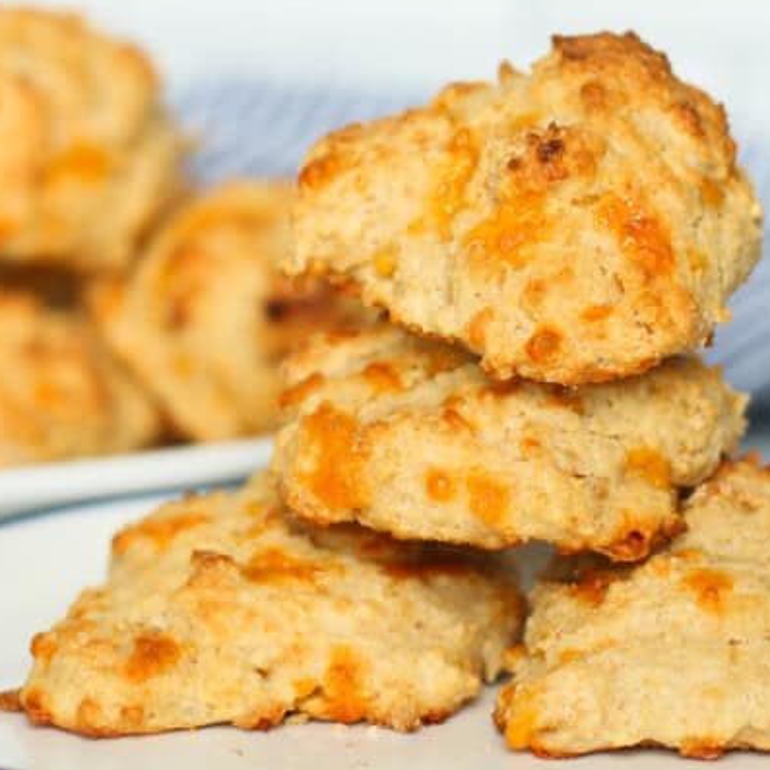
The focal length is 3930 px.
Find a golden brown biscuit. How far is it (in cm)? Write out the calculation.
Position in the image: (268, 627)
Endpoints: (32, 639), (520, 611)
Size in the image = √((520 − 32)² + (639 − 611)²) = 489 px
True size ≈ 6.8 cm
Depth = focal length × true size ÷ size in the image = 3930 × 6.8 ÷ 489 = 54.7 cm
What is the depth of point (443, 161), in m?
0.561
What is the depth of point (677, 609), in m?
0.537
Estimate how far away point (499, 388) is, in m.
0.552
